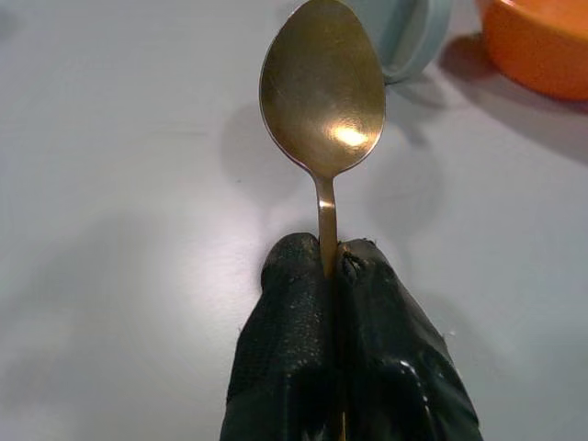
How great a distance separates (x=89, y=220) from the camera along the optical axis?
0.559 feet

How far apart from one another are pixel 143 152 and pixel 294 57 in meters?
0.117

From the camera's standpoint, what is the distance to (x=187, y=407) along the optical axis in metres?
0.129

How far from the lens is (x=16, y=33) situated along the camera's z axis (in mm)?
249

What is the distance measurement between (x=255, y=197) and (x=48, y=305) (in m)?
0.099

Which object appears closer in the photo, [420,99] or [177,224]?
[177,224]

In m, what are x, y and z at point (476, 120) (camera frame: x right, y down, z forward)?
(0.121, -0.067, 0.250)

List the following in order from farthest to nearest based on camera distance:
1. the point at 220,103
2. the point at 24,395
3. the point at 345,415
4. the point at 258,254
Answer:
the point at 220,103 → the point at 258,254 → the point at 24,395 → the point at 345,415

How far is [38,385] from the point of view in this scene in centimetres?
13.1

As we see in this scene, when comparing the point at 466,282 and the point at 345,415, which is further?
the point at 466,282

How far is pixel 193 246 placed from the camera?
16.9cm

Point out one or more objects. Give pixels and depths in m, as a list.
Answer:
- spoon (322, 102): 0.115 m

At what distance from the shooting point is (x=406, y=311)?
0.066 meters

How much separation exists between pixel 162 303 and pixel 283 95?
0.095 metres

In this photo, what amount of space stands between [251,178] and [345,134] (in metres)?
0.090

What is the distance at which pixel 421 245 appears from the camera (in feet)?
0.605

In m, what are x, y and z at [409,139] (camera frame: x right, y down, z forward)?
(0.070, -0.051, 0.233)

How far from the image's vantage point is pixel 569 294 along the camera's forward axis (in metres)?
0.178
